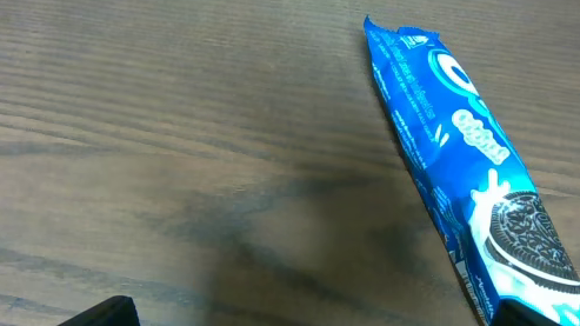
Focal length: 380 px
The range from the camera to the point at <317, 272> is 18.7 centimeters.
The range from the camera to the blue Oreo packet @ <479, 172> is 16.5 centimeters.
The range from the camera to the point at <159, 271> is 18.9 centimeters.
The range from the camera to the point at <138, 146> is 21.7 centimeters.
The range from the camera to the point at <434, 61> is 18.9 centimeters.
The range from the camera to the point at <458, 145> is 17.2 centimeters.
